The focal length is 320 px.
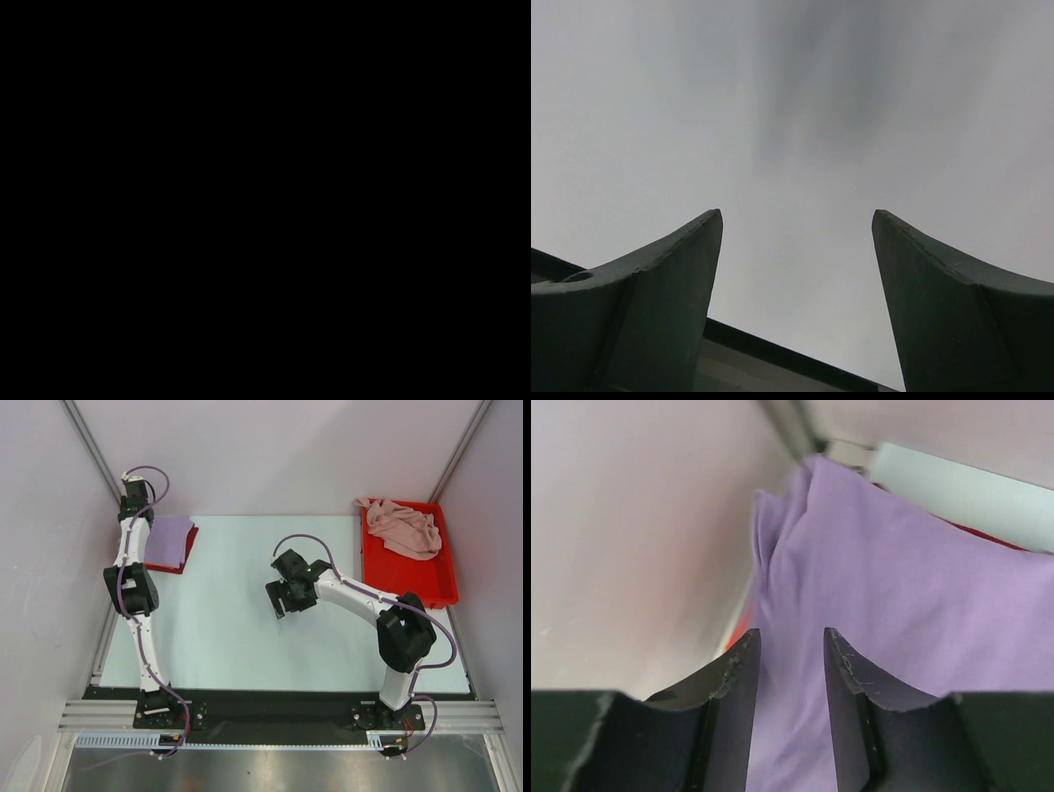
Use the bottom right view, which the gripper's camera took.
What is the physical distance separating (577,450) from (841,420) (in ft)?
0.655

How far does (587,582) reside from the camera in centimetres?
17.5

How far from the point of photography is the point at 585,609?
180 mm

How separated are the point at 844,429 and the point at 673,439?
0.517ft

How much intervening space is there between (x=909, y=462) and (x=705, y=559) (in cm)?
18.4

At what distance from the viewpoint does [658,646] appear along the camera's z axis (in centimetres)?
24.5

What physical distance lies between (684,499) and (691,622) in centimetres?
10.5

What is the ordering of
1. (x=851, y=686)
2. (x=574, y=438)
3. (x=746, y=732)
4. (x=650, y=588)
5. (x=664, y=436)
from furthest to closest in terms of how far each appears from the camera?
(x=650, y=588) > (x=664, y=436) > (x=574, y=438) > (x=746, y=732) > (x=851, y=686)

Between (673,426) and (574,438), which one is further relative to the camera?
(673,426)

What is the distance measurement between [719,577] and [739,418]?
12.2cm

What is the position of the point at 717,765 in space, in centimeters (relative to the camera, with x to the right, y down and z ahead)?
(-1.6, 3.7, 7.0)

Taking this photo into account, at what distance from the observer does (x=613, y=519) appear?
17.4cm

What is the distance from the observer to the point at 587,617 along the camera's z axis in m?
0.183

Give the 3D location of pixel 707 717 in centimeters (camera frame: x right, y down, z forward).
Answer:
(-1.6, 2.3, 6.2)

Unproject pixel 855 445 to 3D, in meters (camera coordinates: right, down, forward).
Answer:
(0.057, -0.137, 0.293)

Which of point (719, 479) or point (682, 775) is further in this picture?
point (719, 479)

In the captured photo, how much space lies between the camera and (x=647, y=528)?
193mm

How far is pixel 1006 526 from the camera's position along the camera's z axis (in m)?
0.236

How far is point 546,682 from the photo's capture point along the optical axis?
7.09 inches

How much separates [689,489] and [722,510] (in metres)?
0.038

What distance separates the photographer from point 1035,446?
0.196 meters

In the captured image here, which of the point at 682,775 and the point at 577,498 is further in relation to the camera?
the point at 577,498

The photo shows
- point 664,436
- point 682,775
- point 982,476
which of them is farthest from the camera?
point 982,476
